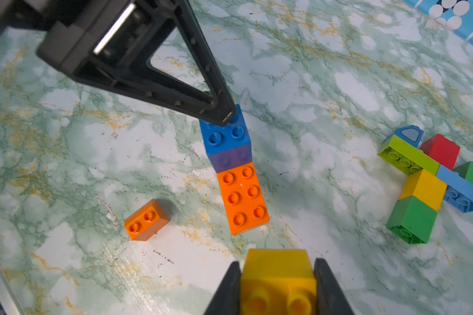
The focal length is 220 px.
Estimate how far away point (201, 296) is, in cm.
22.6
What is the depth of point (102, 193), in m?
0.256
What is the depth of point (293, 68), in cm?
35.5
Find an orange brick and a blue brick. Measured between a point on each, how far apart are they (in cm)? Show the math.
Orange brick: at (244, 201), depth ≈ 16.9 cm
Blue brick: at (227, 141), depth ≈ 14.8 cm
Difference in the image plane ≈ 4.4 cm
Depth difference = 16.9 - 14.8 = 2.1 cm
Straight-line distance = √(difference in the image plane² + depth difference²) = √(4.4² + 2.1²) = 4.9 cm
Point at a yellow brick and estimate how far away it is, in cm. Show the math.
Position in the image: (426, 187)
Edges: (420, 200), (429, 171)
Apparent size = √((429 - 420)² + (200 - 171)²) = 30 px
Physical size ≈ 3.7 cm
Depth = focal length × physical size / apparent size = 220 × 3.7 / 30 = 27.1 cm
